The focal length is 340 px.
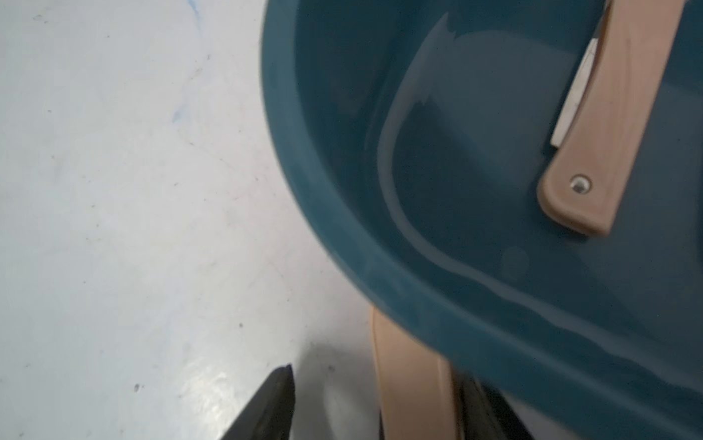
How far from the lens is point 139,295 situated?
117mm

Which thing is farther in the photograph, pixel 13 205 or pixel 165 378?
pixel 13 205

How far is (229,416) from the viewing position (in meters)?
0.106

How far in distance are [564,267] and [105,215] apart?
0.153m

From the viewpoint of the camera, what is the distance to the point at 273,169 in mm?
119

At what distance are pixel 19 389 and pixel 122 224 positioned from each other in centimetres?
5.4

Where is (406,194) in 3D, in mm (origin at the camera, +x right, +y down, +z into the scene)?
(18, -8, 107)

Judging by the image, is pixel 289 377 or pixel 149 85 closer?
pixel 289 377

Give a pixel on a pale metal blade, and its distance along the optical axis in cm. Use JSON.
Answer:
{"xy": [576, 102], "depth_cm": 10.0}

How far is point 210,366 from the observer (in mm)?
109

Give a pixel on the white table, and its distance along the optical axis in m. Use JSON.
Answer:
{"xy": [66, 153], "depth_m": 0.133}

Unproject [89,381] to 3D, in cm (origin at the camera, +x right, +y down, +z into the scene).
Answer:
(-8.0, 4.6, 11.4)

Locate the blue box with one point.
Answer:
(325,185)

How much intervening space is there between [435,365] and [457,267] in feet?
0.088

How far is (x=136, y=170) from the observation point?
0.417 ft

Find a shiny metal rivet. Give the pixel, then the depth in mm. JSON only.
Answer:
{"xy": [580, 185], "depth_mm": 92}

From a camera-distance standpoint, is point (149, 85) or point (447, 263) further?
point (149, 85)

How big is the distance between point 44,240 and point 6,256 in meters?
0.014

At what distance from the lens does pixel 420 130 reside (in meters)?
0.111

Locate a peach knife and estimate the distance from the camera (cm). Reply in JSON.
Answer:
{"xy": [416, 412], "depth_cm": 8.8}

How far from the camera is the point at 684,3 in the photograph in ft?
0.347

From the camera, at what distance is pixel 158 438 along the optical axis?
108 mm
